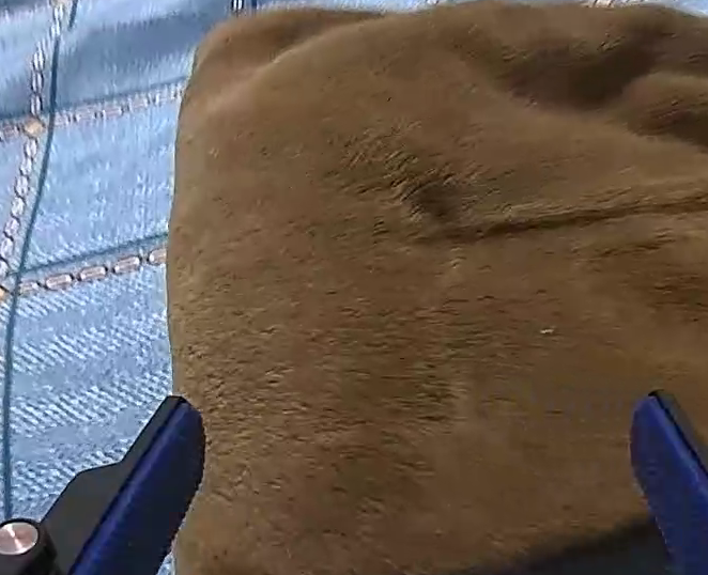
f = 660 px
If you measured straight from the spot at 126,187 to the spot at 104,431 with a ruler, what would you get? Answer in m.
0.137 m.

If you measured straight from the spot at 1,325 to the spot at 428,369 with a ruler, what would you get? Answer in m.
0.200 m.

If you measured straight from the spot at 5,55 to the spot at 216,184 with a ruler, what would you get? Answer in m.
0.293 m.

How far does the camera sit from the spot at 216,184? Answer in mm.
206 mm.

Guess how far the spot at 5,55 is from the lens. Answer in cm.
38.6 cm.

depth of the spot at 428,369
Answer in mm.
173 mm.

